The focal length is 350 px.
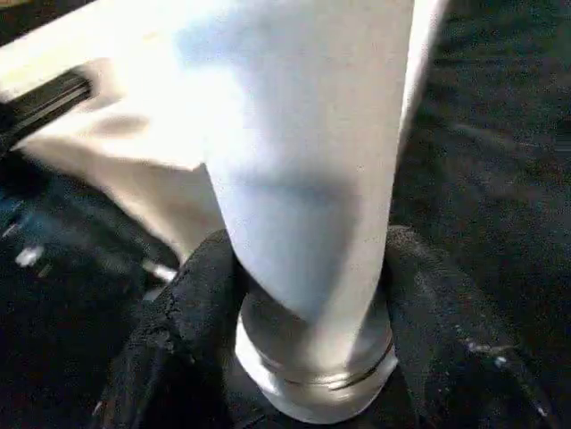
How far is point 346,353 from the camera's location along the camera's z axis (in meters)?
0.09

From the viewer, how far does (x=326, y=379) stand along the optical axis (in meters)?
0.10

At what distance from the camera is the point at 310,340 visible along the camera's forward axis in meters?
0.09

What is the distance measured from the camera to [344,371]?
0.10 meters

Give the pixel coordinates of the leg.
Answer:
[303,160]

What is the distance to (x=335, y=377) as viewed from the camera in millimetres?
97
